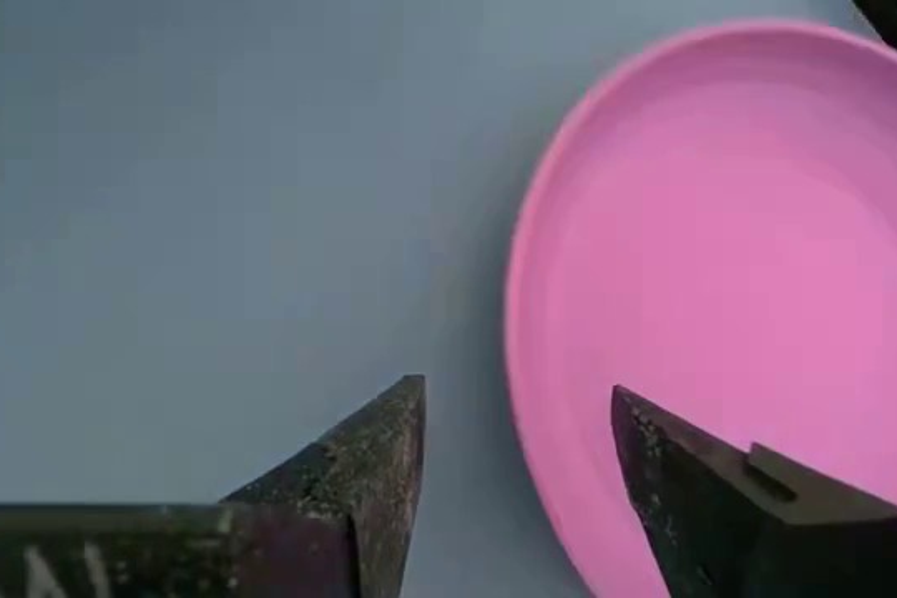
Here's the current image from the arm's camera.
The end effector points straight at the salmon pink plate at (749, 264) after shifting 8.1cm right and 0.7cm up.
Depth-wise, along the approach, the salmon pink plate lies in front of the fingers by 6.8cm.
